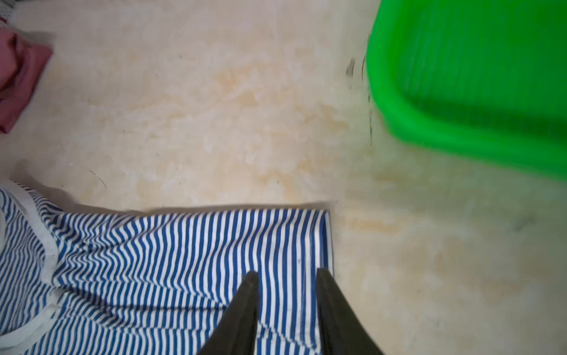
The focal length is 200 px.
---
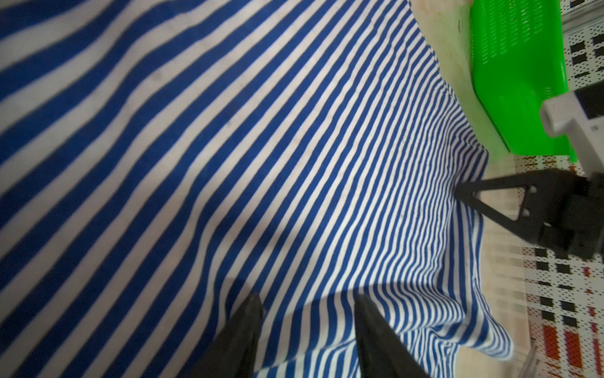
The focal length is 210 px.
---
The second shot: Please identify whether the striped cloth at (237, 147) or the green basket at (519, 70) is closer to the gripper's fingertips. striped cloth
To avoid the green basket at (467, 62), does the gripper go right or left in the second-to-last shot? left
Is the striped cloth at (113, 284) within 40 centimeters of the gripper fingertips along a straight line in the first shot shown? Yes
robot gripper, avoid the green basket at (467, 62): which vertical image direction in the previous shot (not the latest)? down
